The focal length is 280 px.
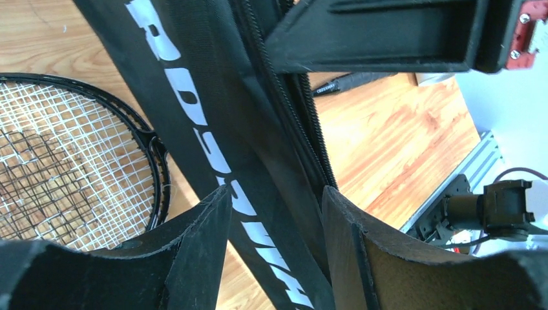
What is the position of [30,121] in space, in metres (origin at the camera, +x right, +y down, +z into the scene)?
(-0.207, -0.031, 0.230)

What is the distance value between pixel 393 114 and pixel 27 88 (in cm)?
49.5

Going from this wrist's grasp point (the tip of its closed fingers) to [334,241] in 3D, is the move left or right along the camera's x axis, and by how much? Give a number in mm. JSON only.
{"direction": "right", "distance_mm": 24}

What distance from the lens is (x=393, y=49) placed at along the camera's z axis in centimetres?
10.9

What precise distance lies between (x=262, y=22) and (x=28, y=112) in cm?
23.2

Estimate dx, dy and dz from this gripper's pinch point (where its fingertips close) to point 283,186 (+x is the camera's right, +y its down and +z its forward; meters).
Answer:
(0.004, -0.001, 0.008)

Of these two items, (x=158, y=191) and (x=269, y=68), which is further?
(x=158, y=191)

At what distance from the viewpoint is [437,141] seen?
1.827ft

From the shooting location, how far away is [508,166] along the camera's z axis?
0.696 meters

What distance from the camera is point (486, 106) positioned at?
2.194ft

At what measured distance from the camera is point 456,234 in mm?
520

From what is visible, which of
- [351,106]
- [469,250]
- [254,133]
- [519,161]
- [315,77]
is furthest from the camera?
[519,161]

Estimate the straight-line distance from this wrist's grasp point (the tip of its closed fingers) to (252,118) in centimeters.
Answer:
4.0

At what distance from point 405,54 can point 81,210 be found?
10.63 inches

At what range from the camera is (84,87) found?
25.2 cm

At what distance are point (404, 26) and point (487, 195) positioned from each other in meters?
0.460

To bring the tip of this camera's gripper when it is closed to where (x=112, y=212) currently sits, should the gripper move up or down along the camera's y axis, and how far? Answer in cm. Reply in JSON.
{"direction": "down", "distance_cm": 3.2}

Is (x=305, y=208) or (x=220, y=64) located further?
(x=305, y=208)

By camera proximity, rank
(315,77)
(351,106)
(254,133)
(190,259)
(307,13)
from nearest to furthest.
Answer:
1. (190,259)
2. (307,13)
3. (254,133)
4. (315,77)
5. (351,106)

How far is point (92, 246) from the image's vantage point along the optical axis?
239 millimetres

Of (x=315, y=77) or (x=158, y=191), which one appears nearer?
(x=158, y=191)

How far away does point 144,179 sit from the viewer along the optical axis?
0.268 meters

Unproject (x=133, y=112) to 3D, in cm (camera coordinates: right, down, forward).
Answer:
(-14.2, -4.5, 27.1)

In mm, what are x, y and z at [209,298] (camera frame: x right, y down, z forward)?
(-25, 50, 98)

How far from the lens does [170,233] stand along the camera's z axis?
3.26 inches

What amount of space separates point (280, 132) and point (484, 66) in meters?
0.082

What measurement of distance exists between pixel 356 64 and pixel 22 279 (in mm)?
112
